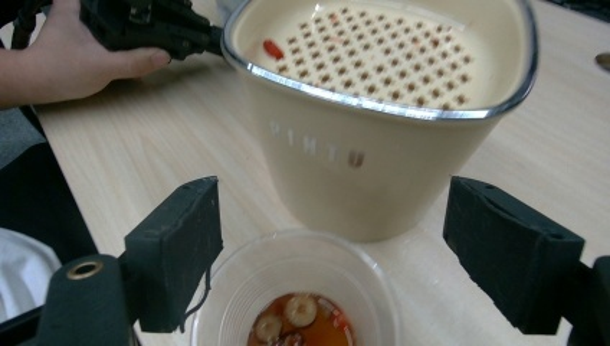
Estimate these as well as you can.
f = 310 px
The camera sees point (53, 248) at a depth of 0.278 meters.
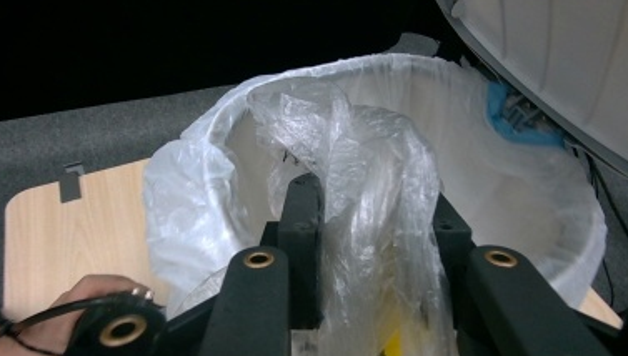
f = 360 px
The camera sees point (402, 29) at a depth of 1.446 meters.
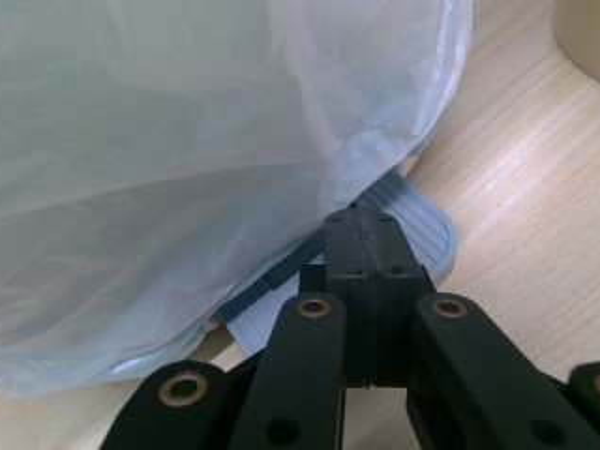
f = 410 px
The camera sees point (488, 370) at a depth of 0.051 meters.
